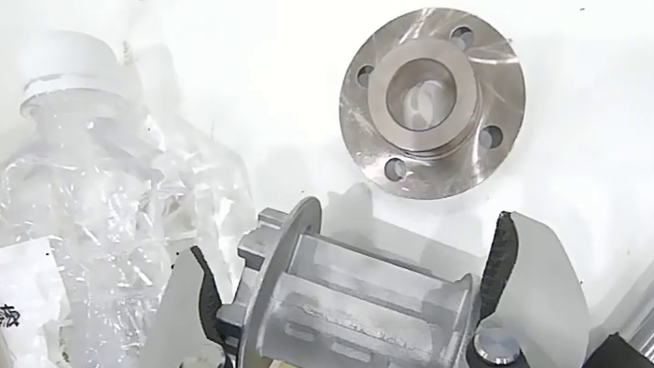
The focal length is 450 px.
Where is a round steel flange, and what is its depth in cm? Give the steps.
Position in the image: (432, 98)
Endpoints: (432, 8), (432, 198)
Size in the image = 198 - 8 = 190 px
Actual size: about 5.4 cm
Distance = focal length * actual size / size in the image = 450 * 5.4 / 190 = 12.8 cm
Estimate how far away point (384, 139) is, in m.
0.13
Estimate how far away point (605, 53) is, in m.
0.12
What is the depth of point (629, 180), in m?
0.13
